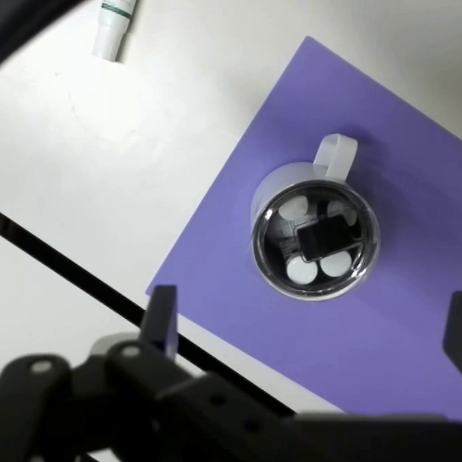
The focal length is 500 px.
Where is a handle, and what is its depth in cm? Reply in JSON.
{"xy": [335, 158], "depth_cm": 33.1}
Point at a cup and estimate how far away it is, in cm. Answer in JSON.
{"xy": [316, 240], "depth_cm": 34.2}
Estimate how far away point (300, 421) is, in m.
0.096
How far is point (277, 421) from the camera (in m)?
0.087
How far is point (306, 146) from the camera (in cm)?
41.3
